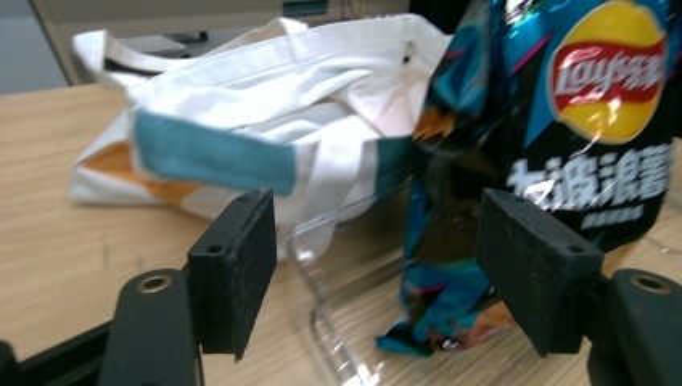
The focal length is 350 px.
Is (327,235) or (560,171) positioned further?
(327,235)

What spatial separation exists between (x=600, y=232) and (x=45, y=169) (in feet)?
1.344

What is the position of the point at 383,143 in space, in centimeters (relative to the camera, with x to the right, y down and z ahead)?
(2.4, -2.7, 19.5)

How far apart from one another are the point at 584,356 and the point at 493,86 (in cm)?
19.5

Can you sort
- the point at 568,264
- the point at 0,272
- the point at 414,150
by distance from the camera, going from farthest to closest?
the point at 0,272
the point at 414,150
the point at 568,264

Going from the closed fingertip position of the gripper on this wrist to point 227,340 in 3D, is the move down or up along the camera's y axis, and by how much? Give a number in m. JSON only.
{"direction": "down", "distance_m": 0.023}

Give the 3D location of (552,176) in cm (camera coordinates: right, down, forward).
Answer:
(8.7, -0.7, 14.3)

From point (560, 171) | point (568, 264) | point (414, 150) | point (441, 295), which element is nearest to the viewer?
point (568, 264)

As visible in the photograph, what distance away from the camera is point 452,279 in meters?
0.167

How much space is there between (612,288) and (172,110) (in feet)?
1.033

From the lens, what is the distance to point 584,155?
0.476ft

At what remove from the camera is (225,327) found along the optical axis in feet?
0.233

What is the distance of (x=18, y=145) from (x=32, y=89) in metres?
1.067

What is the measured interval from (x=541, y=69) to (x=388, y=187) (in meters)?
0.105

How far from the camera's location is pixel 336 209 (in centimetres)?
19.2

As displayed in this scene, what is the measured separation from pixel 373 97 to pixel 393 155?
0.701 ft

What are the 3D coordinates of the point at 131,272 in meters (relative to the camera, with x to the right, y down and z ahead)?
(-0.145, 0.055, 0.239)

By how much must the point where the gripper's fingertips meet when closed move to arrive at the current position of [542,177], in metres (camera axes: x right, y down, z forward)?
(0.073, -0.014, 0.029)

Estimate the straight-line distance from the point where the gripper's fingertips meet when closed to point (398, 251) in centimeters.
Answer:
17.0

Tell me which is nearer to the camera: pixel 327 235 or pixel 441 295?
pixel 441 295

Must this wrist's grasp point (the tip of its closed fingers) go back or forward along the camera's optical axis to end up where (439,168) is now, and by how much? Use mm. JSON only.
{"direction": "forward", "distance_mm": 47}

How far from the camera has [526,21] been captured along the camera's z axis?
0.447ft

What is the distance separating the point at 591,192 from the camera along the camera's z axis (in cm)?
14.8

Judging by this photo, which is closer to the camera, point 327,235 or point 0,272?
point 327,235

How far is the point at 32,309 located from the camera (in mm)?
216

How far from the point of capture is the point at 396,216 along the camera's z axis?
11.95 inches

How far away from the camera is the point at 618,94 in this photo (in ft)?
0.476
